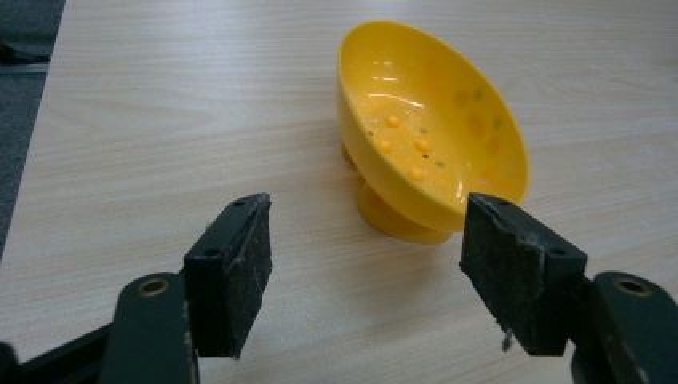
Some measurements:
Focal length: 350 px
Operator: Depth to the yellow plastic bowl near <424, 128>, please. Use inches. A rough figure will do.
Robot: 7
